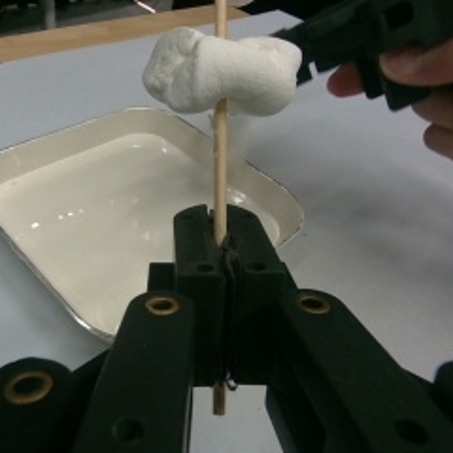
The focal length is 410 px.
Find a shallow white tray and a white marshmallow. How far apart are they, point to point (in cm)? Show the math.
Shallow white tray: at (83, 191), depth ≈ 25.1 cm
White marshmallow: at (204, 68), depth ≈ 10.1 cm
Offset in the image plane ≈ 6.5 cm
Depth offset = 25.1 - 10.1 = 15.0 cm
Straight-line distance = √(offset in the image plane² + depth offset²) = √(6.5² + 15.0²) = 16.3 cm
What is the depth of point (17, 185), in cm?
24.6
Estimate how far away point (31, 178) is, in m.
0.252
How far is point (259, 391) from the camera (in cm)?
17.9
